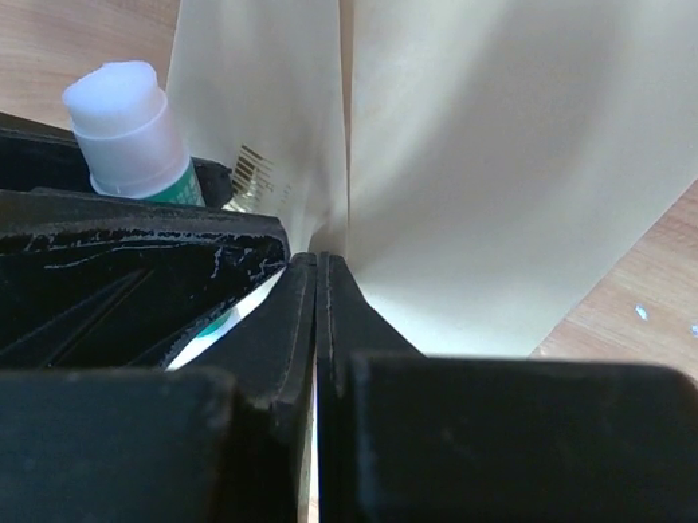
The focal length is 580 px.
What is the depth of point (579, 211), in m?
0.12
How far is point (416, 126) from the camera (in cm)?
12.2
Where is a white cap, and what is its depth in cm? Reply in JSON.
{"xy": [126, 130], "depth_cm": 9.9}
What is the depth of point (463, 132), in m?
0.12
